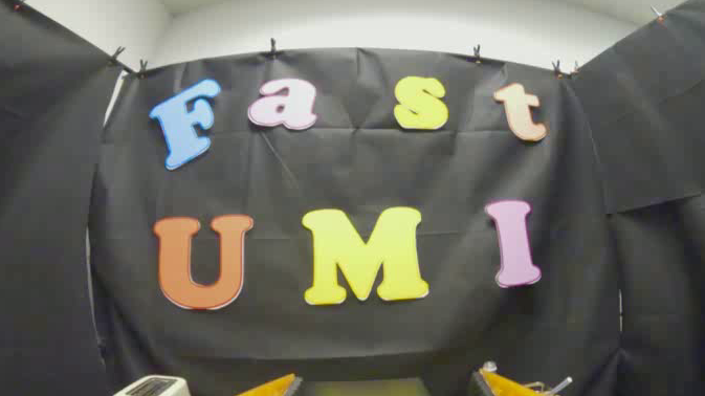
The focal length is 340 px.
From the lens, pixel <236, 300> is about 887 mm away.
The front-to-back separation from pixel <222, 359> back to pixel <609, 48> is 182 mm.
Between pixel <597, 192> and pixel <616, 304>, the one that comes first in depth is pixel <616, 304>.
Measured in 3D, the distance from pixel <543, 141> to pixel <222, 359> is 1360 mm.
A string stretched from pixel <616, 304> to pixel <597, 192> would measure 484 mm.
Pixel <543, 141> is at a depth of 1138 mm.
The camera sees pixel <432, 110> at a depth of 1178 mm.
